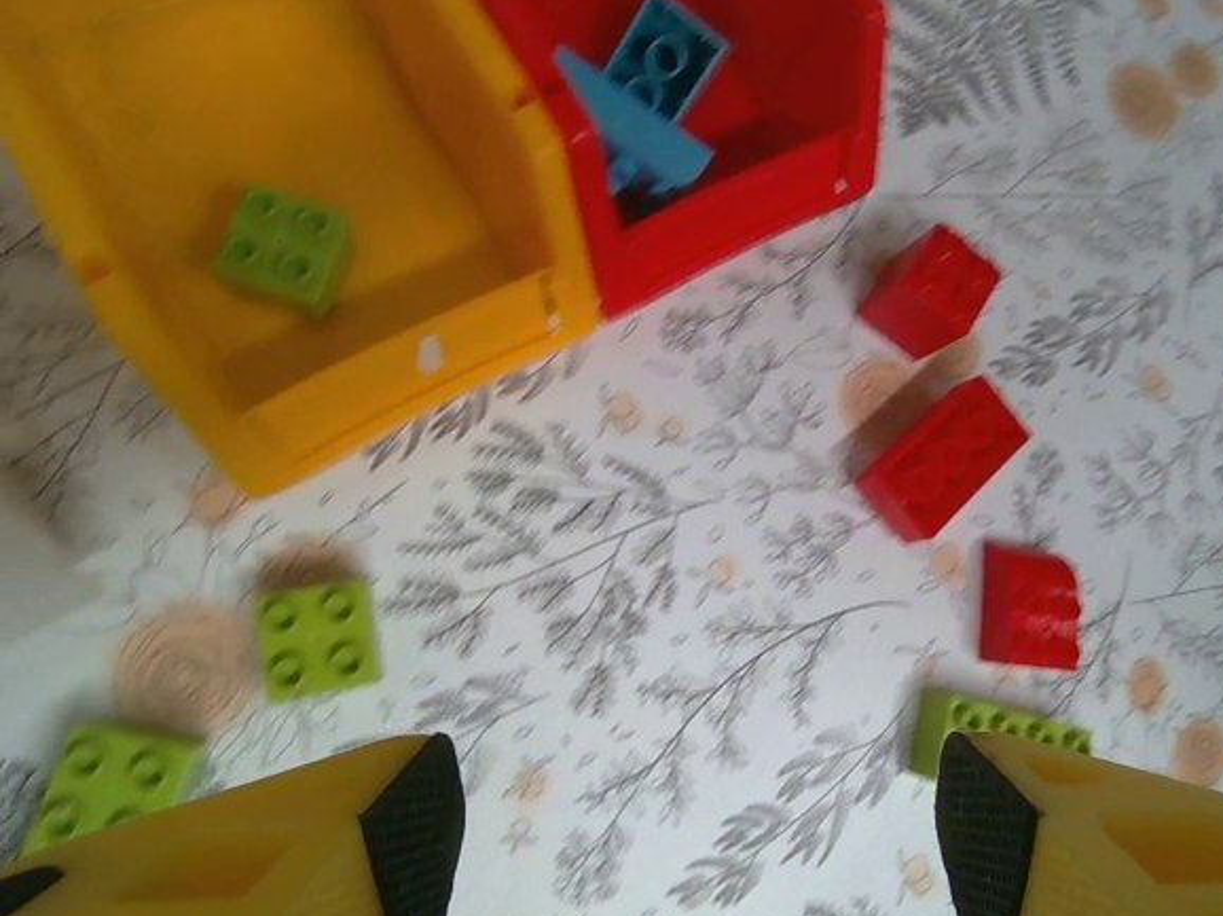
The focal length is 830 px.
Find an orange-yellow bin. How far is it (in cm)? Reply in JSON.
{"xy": [354, 87], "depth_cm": 28.7}
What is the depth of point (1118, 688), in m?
0.339
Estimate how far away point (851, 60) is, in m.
0.270
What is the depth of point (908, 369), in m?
0.335
